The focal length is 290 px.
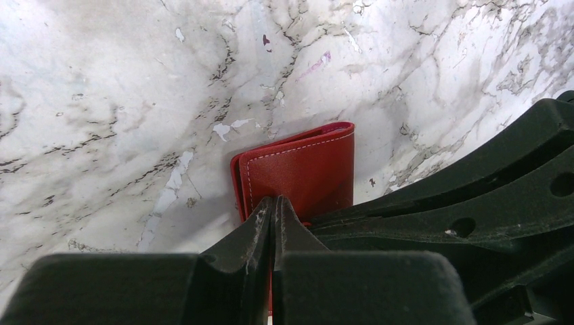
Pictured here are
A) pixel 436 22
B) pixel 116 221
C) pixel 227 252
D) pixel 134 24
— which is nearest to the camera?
pixel 227 252

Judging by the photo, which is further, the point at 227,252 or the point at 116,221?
the point at 116,221

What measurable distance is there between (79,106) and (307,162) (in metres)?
0.10

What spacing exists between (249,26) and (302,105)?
0.164 ft

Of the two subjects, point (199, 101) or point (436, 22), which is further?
point (436, 22)

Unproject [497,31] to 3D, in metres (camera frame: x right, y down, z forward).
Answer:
(0.183, -0.119, 0.256)

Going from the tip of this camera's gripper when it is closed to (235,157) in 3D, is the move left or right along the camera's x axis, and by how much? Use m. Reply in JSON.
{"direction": "left", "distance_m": 0.019}

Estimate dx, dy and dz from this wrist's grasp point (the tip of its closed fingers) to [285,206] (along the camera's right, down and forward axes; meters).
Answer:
(0.005, -0.002, -0.023)

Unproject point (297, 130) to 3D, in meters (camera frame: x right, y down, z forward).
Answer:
(0.004, -0.020, 0.165)

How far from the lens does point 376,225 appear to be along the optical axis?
5.28 inches

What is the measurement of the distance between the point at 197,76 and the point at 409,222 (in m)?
0.11

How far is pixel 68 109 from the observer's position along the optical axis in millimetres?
102

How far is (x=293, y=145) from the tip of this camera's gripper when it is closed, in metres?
0.03

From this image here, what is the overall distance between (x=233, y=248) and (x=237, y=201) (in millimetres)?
73

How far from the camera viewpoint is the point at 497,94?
0.30 m

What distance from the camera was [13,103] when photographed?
9.4 centimetres

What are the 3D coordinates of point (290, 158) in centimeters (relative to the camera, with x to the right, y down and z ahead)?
(0.0, -0.4, 15.1)

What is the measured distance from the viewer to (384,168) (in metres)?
0.23

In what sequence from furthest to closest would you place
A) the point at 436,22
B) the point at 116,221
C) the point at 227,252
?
the point at 436,22 → the point at 116,221 → the point at 227,252

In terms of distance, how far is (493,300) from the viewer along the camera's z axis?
0.12m

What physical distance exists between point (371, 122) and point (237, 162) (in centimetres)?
10.2

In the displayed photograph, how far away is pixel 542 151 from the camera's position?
100 millimetres

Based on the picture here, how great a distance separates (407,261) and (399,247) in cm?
11.1

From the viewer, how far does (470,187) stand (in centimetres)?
11.7

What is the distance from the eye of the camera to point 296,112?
0.524ft

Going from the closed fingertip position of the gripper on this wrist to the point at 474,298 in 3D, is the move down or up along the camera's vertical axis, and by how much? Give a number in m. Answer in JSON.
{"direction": "down", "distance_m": 0.036}

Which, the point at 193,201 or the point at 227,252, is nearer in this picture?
the point at 227,252
